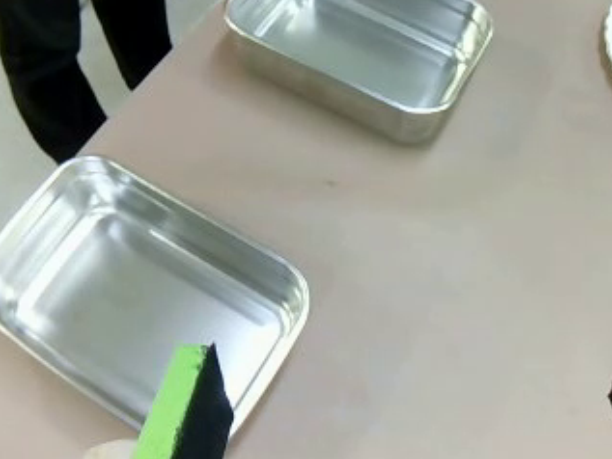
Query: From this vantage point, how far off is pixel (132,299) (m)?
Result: 0.447 m
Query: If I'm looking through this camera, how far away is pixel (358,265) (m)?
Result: 0.468 m
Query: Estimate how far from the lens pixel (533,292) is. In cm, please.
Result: 46.4 cm
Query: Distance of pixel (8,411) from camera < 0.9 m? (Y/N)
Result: Y
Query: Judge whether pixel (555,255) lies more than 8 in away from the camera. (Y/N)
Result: Y
